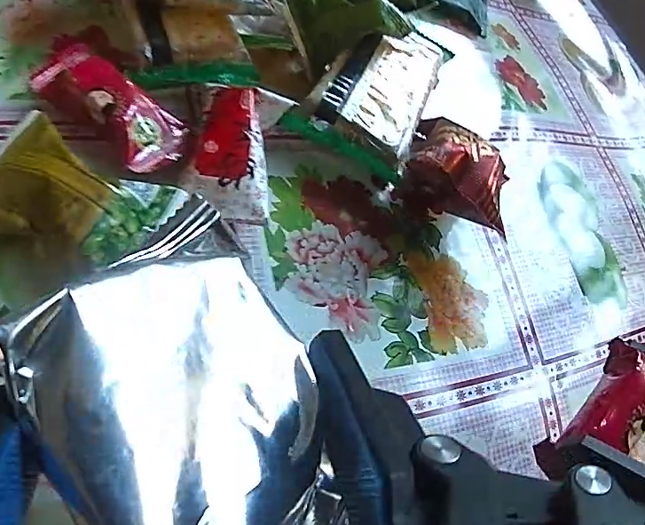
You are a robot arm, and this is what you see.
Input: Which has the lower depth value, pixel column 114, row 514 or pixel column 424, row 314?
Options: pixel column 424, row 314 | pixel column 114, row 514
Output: pixel column 114, row 514
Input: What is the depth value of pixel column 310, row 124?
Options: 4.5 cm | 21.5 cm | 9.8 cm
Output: 21.5 cm
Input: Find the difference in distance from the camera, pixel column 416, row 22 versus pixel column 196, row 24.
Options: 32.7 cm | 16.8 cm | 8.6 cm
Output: 8.6 cm
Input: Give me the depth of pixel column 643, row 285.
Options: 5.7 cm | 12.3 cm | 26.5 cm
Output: 26.5 cm
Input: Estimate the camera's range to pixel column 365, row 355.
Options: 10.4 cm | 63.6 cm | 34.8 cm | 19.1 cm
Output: 19.1 cm
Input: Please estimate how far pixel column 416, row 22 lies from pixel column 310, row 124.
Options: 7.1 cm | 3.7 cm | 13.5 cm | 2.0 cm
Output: 13.5 cm
